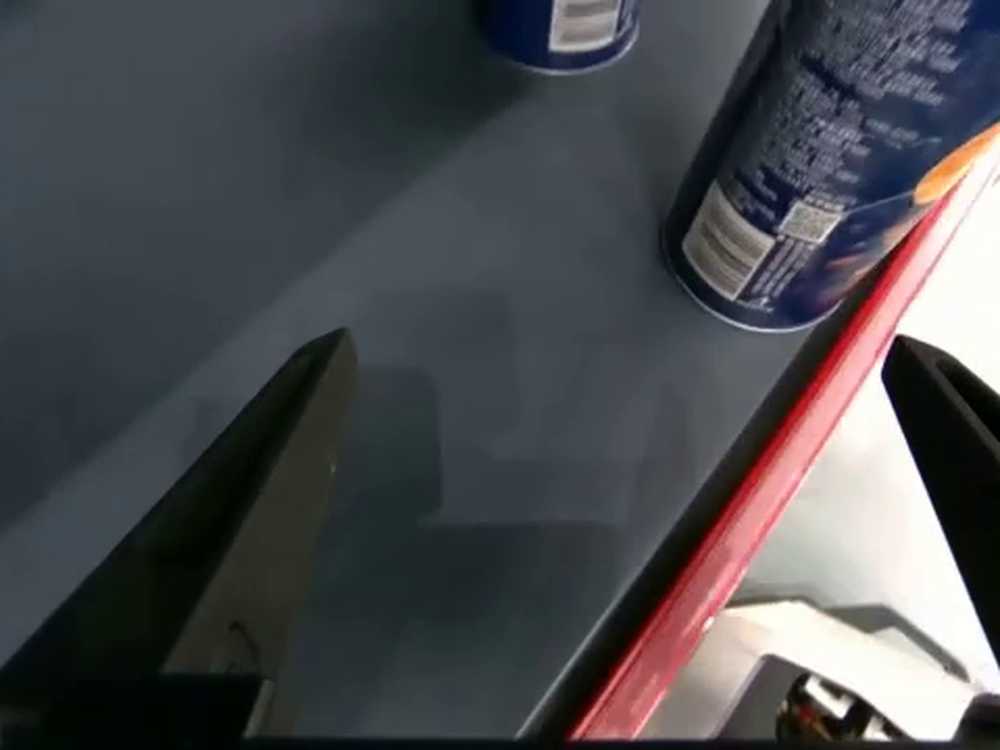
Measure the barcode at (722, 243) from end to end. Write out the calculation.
Actual size ≈ 2.4 cm
Edge pixels: (697, 220), (753, 272)
Apparent size = sqrt((753 - 697)^2 + (272 - 220)^2) = 76 px
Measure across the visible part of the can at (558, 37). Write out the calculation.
Actual size ≈ 5.7 cm
Edge pixels: (486, 37), (636, 37)
Apparent size = 636 - 486 = 150 px
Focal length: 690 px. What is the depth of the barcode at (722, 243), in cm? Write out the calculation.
Depth = focal length * actual size / apparent size = 690 * 2.4 / 76 = 21.8 cm
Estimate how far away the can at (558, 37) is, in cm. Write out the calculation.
Depth = focal length * actual size / apparent size = 690 * 5.7 / 150 = 26.2 cm
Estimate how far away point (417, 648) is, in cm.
17.6
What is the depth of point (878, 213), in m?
0.170
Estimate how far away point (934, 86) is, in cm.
13.3
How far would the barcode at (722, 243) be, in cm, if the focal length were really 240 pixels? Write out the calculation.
Depth = focal length * actual size / apparent size = 240 * 2.4 / 76 = 7.6 cm
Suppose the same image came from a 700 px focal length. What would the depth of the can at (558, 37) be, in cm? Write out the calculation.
Depth = focal length * actual size / apparent size = 700 * 5.7 / 150 = 26.6 cm
